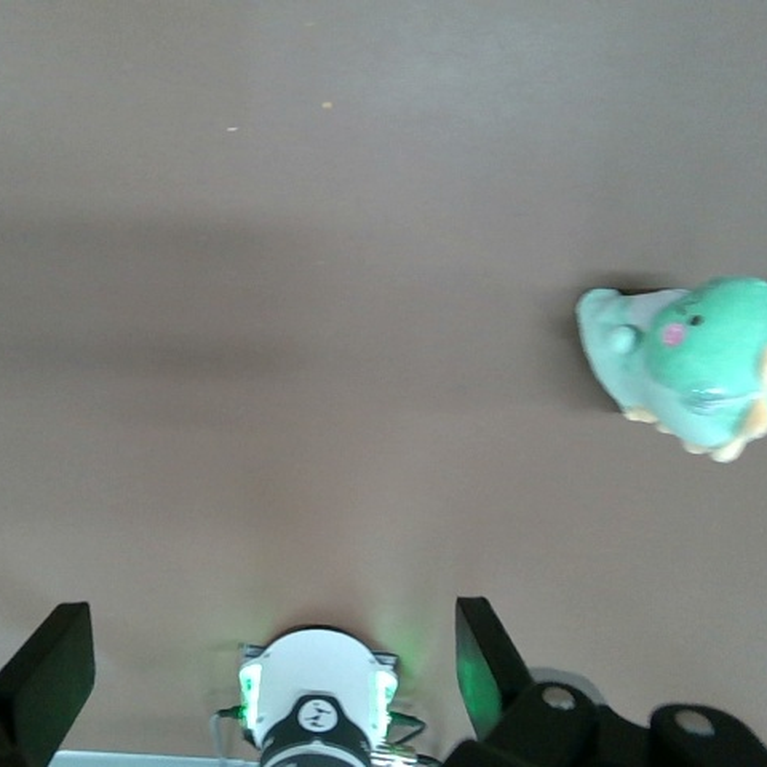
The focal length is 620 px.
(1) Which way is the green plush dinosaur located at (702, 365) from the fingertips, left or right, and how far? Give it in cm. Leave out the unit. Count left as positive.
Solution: -28.0
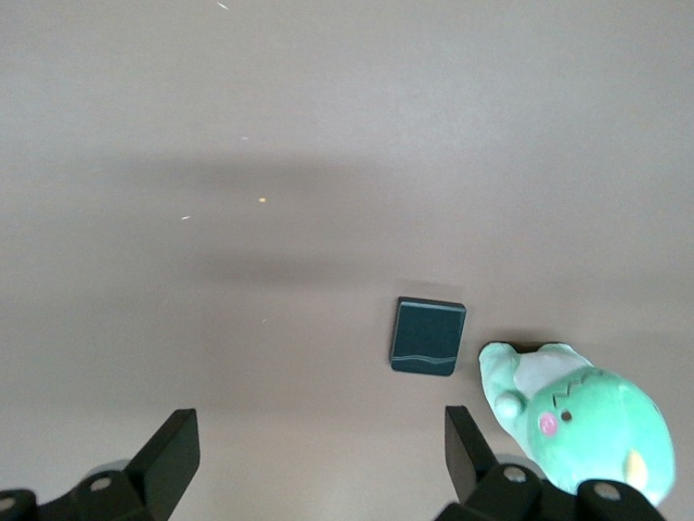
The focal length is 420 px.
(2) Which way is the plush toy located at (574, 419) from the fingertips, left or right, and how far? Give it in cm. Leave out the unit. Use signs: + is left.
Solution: -18.4
